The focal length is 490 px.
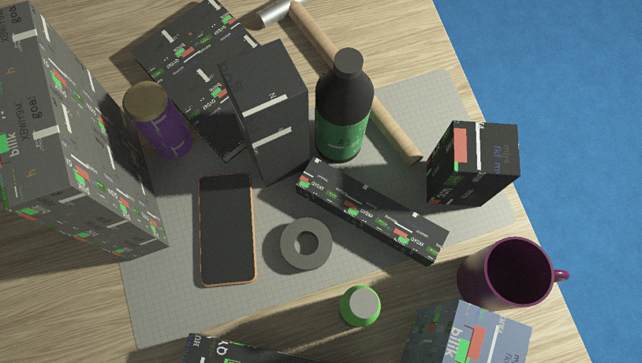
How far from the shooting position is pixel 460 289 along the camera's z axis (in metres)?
0.630

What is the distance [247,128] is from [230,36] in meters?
0.295

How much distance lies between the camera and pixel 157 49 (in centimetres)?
71.1

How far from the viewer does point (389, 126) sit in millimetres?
679

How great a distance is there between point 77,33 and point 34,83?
38.8cm

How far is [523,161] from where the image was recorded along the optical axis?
1494 millimetres

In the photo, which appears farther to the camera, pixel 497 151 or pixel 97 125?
pixel 497 151

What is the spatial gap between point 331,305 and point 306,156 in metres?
0.196

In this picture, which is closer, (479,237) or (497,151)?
(497,151)

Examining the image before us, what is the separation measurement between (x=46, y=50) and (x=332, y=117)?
0.288m

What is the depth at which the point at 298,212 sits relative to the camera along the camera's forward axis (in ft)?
2.182

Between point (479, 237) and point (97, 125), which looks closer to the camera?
point (97, 125)

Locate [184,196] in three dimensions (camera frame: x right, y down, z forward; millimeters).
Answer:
(-189, 21, 669)

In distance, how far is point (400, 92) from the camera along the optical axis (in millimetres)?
723

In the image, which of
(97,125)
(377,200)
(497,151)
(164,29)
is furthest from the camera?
(164,29)

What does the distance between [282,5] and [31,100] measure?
0.427 metres

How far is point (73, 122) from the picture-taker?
1.445 feet

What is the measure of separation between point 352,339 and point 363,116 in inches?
11.08

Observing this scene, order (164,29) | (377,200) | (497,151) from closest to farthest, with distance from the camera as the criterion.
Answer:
1. (497,151)
2. (377,200)
3. (164,29)

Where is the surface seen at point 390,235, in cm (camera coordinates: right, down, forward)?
(8.7, 6.8, 61.6)

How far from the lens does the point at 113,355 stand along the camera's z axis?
60.7 cm

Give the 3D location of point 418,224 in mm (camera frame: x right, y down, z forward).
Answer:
(124, 55, 621)

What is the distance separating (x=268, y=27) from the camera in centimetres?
75.5
